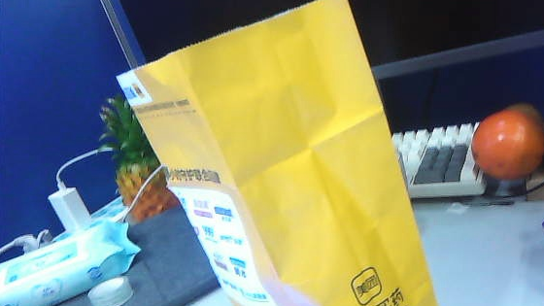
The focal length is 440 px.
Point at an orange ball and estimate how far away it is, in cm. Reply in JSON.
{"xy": [508, 139], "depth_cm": 48.1}
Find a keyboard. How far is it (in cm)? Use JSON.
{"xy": [439, 168], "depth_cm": 56.5}
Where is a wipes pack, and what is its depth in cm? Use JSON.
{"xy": [51, 275], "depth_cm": 56.7}
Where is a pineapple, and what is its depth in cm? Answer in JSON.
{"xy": [135, 158], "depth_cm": 74.2}
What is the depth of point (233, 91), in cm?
21.6
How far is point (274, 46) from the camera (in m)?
0.225
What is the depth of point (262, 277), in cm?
25.5
